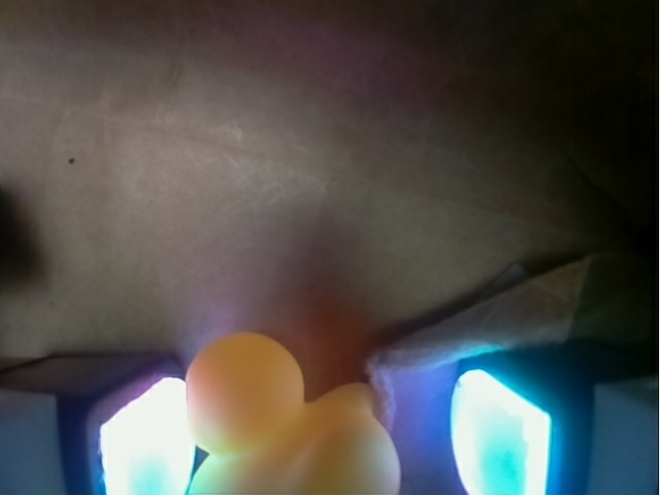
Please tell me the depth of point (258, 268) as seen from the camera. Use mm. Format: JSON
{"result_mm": 81}

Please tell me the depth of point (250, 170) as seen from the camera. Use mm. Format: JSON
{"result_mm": 80}

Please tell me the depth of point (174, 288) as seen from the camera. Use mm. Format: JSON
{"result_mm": 82}

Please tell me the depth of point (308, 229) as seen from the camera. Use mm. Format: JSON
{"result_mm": 80}

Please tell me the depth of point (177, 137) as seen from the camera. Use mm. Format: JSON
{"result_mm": 79}

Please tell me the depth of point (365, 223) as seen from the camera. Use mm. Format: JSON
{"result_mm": 80}

